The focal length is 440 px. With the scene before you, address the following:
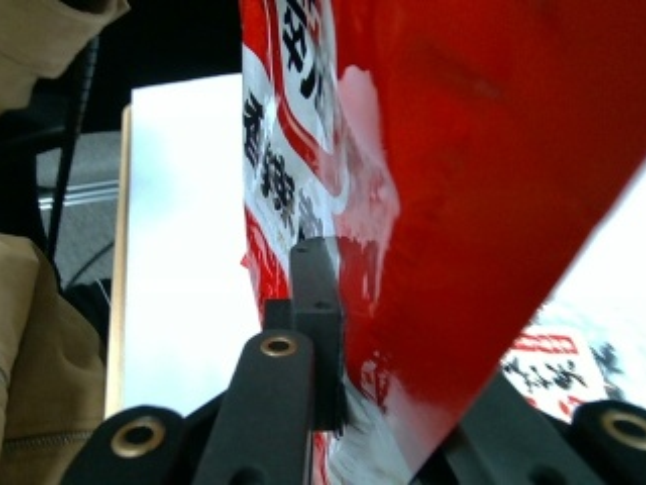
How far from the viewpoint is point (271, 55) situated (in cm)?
11.2

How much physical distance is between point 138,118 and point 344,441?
44.1 centimetres

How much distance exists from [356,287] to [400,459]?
2.8 centimetres

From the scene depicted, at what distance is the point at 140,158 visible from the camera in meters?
0.403

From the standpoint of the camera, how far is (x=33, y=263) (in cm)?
29.3

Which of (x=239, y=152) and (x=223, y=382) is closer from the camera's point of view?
(x=223, y=382)

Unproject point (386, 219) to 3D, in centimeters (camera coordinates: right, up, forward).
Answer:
(0.9, 0.3, 6.1)

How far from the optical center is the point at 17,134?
0.388 m

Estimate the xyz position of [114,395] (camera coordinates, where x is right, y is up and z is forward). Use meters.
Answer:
(-0.128, -0.093, 0.259)

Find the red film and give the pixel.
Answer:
(473, 182)

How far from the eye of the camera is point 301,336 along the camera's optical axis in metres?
0.074

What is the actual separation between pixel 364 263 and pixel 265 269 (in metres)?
0.115

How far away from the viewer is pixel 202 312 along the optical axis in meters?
0.294

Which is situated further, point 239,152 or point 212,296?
point 239,152

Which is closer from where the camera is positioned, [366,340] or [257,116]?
[366,340]

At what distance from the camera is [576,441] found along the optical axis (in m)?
0.060

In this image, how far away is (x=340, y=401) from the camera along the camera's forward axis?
8.5cm

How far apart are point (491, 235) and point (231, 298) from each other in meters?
0.271
